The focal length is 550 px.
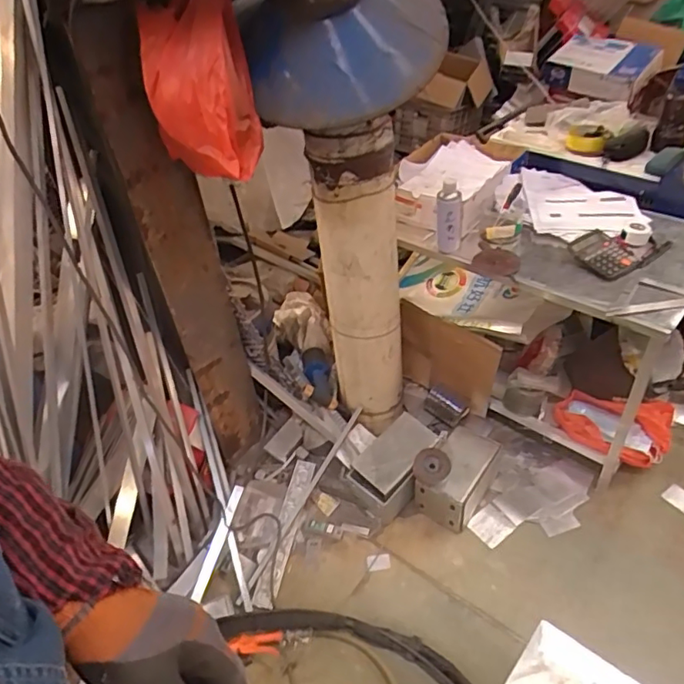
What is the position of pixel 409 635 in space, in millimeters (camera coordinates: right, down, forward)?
(157, 685, 1286)

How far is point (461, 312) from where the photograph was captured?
65.14 inches

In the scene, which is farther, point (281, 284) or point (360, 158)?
point (281, 284)

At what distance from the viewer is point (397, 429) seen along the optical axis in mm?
1571

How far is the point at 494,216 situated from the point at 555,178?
0.31 m

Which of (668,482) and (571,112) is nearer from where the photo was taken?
(668,482)

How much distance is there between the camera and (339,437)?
64.11 inches

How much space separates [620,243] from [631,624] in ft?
2.94

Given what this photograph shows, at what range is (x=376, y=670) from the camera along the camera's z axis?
1.26m

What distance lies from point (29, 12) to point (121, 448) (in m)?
0.99

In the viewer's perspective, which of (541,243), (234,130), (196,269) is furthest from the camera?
(541,243)

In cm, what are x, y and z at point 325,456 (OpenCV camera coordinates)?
(-5.0, 34.4, 165.8)

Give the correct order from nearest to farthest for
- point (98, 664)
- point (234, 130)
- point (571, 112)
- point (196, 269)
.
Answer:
point (98, 664)
point (234, 130)
point (196, 269)
point (571, 112)

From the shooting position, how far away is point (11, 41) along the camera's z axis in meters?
1.07

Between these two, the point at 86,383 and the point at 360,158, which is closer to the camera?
the point at 360,158

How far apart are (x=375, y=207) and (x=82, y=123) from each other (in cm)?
67.8

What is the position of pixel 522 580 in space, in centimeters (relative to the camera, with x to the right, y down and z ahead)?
(44.8, 59.1, 136.7)

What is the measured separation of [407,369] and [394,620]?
75.5 centimetres

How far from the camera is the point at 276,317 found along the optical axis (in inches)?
74.49

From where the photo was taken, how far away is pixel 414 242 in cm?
151.0

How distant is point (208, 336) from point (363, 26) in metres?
0.79

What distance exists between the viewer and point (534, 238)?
1.45 meters

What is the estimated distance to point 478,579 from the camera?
4.548 ft
